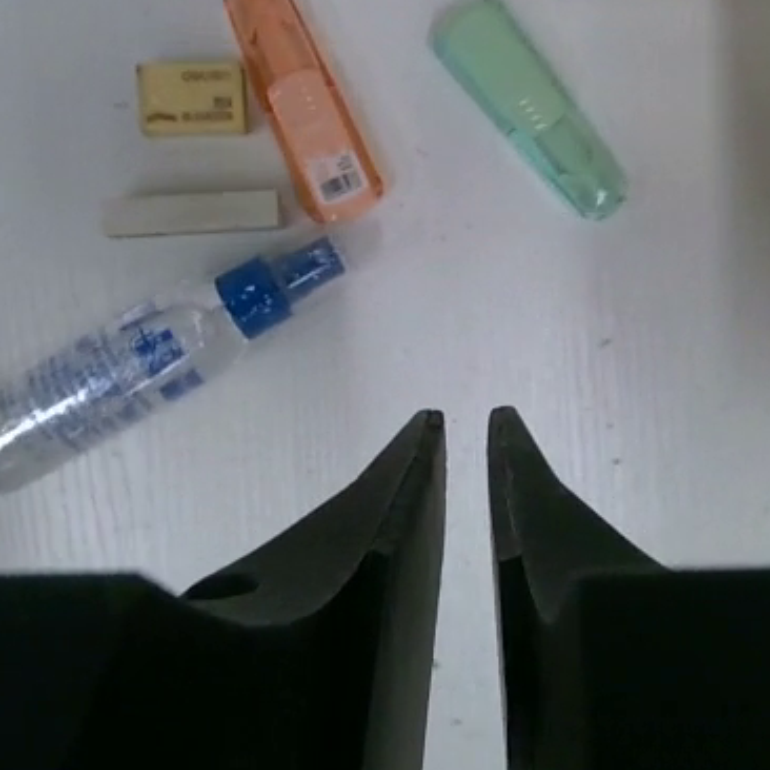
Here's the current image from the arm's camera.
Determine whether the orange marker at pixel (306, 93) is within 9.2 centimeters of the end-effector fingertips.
no

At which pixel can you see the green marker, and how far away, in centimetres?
(529, 137), 28.0 centimeters

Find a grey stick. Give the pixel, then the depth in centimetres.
(194, 211), 26.1 centimeters

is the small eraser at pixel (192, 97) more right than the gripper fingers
no

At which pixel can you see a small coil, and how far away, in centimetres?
not in this picture

